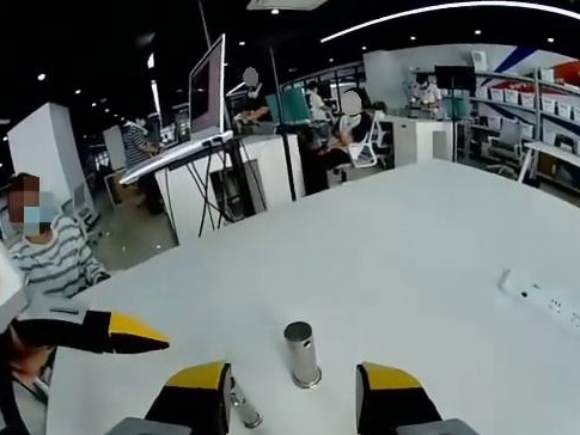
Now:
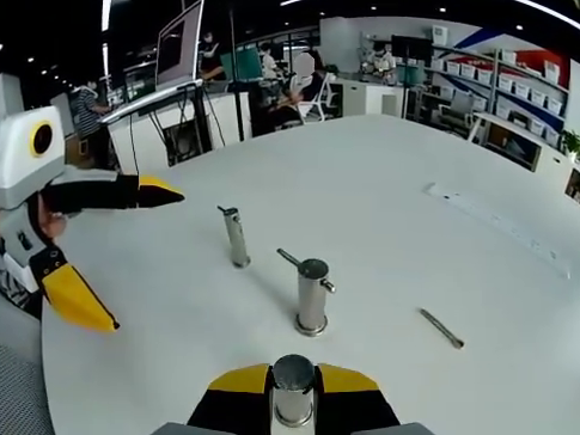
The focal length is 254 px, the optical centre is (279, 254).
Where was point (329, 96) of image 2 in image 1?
[380, 135]
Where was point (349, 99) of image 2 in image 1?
[400, 138]
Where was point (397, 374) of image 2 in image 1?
out of view
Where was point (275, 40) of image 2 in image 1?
[322, 77]
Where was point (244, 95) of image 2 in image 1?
[293, 137]
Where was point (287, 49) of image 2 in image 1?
[334, 86]
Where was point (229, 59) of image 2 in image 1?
[273, 99]
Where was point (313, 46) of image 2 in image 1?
[360, 82]
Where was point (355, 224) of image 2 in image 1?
[410, 362]
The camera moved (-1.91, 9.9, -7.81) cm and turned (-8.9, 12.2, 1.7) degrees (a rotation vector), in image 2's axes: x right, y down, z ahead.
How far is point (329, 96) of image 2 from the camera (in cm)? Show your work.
In image 1: (380, 135)
Lens distortion: too large to triangulate
Depth ~ 303.4 cm
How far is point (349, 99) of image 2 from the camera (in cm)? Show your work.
In image 1: (400, 138)
Lens distortion: too large to triangulate
Depth ~ 283.6 cm
